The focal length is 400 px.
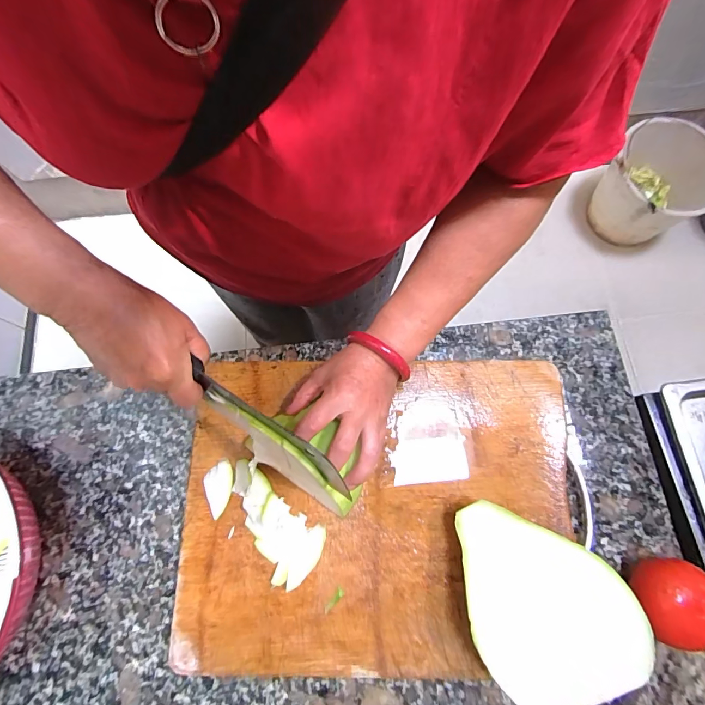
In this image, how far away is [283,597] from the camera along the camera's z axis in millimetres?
376

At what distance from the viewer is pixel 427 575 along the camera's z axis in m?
0.379

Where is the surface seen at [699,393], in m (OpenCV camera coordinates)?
(0.397, 0.047, 0.453)

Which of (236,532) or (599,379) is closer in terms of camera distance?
(236,532)

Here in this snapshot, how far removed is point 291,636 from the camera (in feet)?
1.204

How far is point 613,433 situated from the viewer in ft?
1.408

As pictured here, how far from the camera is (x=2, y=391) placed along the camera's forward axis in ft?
1.513

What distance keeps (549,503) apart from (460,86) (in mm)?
369

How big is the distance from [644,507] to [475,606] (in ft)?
0.720

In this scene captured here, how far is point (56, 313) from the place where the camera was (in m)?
0.264

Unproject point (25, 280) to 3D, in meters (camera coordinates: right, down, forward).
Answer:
(-0.208, -0.046, 0.251)

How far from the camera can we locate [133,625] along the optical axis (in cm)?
38.9

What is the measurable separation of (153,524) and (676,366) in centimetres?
137.8

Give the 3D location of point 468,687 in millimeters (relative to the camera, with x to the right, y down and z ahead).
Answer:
(108, 311, 367)

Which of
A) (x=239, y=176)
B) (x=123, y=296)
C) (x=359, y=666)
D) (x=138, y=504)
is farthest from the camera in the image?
(x=138, y=504)

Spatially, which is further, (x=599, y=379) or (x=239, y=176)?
(x=599, y=379)

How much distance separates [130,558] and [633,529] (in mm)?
514

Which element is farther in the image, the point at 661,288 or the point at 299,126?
the point at 661,288

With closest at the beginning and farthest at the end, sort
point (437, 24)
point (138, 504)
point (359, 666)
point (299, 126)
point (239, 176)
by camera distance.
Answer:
point (437, 24), point (299, 126), point (239, 176), point (359, 666), point (138, 504)

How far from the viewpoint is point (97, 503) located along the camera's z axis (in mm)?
423

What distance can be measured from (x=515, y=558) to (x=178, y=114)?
0.395 meters

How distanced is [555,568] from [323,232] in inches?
12.70

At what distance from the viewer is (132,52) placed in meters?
0.166
